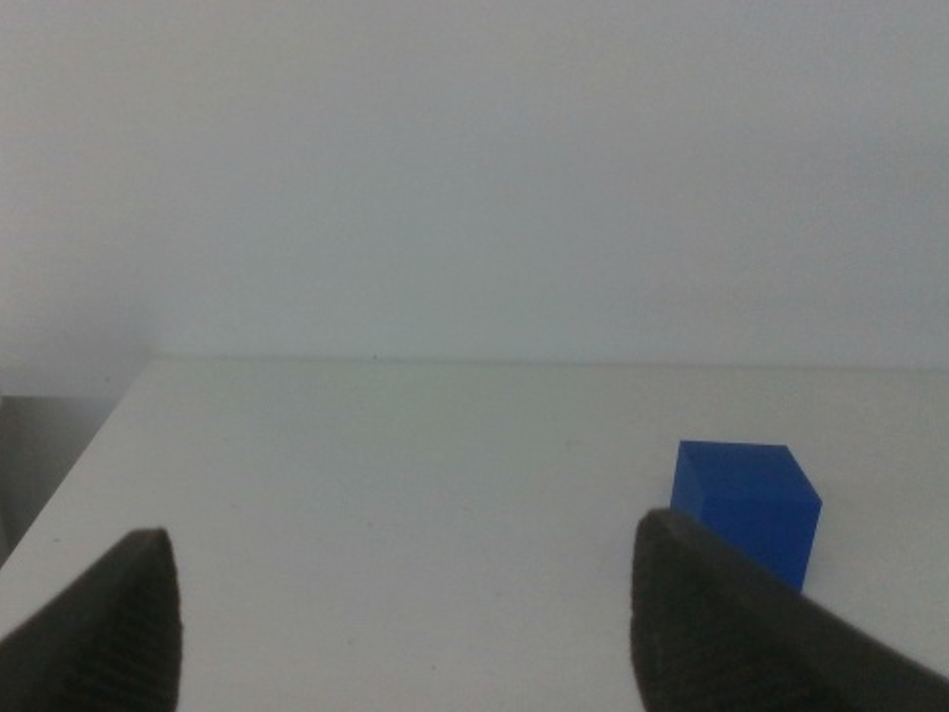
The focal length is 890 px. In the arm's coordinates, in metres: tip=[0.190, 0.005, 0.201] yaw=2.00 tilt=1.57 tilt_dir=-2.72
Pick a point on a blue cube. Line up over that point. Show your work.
Blue cube: at (746, 507)
Going straight down, the gripper lands: below the image
Gap right in the image ≈ 0.153 m
Gap up in the image ≈ 0.234 m
Image right, in the arm's axes = (cos(yaw), sin(yaw)) = (cos(2.00), sin(2.00)) = (-0.416, 0.909)
Image up, in the arm's axes = (-sin(yaw), cos(yaw)) = (-0.909, -0.416)
Move = gap right × image right + gap up × image up = 0.153 × (-0.416, 0.909) + 0.234 × (-0.909, -0.416) = (-0.276, 0.042) m
New position = tip + move = (0.190, 0.005) + (-0.276, 0.042) = (-0.086, 0.047) m
Distance to move = √((-0.276)² + 0.042²) = 0.279 m
Lined up already (within 0.02 m)? 0.279 ≥ 0.02, so no
